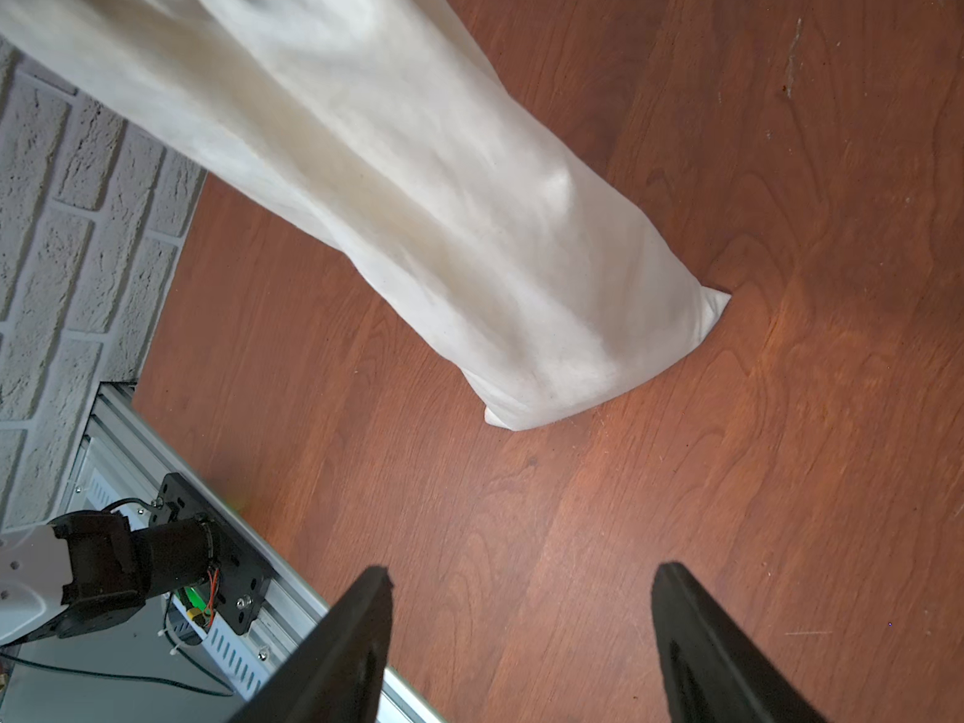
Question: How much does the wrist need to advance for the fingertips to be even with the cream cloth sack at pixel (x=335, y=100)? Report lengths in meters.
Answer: Roughly 0.057m ahead of the tips.

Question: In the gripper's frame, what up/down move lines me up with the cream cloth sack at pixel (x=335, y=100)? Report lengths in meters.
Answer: Move 0.094m up.

